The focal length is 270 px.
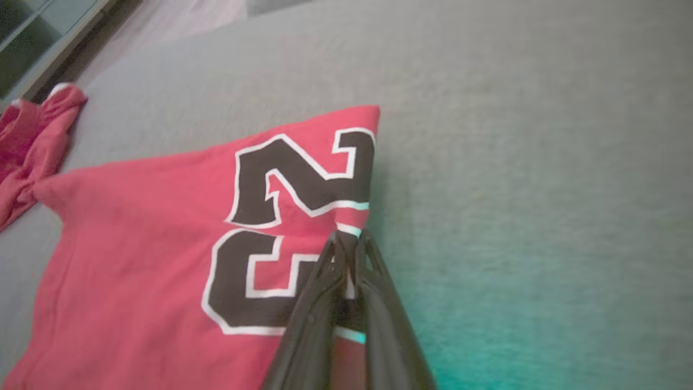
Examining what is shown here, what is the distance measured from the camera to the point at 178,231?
15.2 centimetres

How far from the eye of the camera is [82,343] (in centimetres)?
13.9

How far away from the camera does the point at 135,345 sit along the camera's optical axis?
0.129 m

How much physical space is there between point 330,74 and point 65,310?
21.9 cm

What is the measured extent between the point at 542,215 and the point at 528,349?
5.0 cm

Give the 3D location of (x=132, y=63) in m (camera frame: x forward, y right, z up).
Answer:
(0.317, -0.266, 0.190)

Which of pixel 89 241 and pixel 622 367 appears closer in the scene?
pixel 622 367

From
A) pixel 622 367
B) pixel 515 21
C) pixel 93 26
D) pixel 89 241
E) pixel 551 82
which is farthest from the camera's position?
pixel 93 26

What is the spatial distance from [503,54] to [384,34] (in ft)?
0.254

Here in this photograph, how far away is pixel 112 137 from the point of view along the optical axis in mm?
246

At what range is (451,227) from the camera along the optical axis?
11.2 cm

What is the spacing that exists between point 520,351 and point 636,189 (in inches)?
2.96

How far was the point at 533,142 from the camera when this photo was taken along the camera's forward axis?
114mm

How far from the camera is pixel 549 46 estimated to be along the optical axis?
130 millimetres

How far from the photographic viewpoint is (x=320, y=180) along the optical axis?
11.7 cm

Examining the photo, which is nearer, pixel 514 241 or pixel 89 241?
pixel 514 241

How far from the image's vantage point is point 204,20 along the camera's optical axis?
4.070ft

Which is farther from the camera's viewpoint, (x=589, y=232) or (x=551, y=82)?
(x=551, y=82)

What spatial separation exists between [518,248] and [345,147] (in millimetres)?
80

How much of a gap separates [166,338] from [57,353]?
0.259ft

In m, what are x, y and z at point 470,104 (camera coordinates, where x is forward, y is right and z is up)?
(0.131, 0.061, 0.056)

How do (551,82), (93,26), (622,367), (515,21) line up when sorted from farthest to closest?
(93,26) > (515,21) > (551,82) > (622,367)

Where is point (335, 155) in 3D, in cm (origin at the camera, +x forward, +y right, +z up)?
(11.7, -0.5, 2.7)
